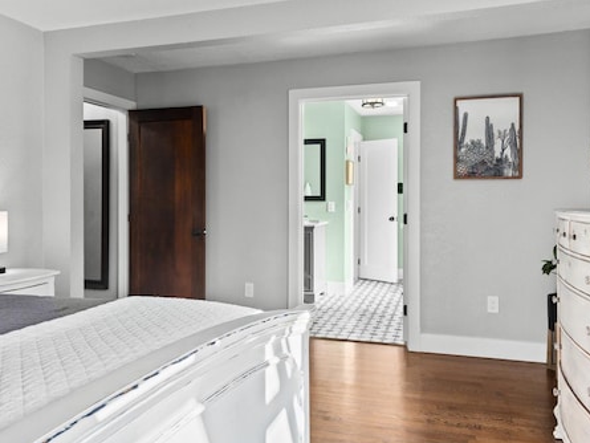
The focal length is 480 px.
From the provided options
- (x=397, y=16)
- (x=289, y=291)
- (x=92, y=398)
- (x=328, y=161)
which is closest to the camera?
(x=92, y=398)

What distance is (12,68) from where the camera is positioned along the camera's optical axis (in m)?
3.47

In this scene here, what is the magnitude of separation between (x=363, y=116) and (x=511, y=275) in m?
4.12

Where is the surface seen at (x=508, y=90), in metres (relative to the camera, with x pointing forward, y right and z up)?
(3.63, 1.66, 1.02)

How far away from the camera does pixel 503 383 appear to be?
315cm

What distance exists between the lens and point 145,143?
15.3ft

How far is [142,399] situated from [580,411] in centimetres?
185

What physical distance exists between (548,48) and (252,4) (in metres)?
2.24

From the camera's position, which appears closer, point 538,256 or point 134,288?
point 538,256

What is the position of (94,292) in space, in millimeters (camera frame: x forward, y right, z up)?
(5204, -2105, -744)

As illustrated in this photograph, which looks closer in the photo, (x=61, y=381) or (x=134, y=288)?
(x=61, y=381)

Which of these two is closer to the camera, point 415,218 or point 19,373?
point 19,373

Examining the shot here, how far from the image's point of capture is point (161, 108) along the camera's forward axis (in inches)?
186

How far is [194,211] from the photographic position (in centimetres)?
448

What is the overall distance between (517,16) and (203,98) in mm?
2798

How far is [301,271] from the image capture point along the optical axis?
433 cm

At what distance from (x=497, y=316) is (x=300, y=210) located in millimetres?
1853

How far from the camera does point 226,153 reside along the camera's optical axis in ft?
14.9

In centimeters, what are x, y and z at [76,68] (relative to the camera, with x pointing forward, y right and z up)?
(367, -164, 116)

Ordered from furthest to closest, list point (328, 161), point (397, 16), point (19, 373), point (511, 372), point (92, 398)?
1. point (328, 161)
2. point (511, 372)
3. point (397, 16)
4. point (19, 373)
5. point (92, 398)

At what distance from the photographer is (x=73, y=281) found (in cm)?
374

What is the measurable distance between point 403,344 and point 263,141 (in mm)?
2169

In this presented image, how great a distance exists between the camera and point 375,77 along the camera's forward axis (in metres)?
3.99
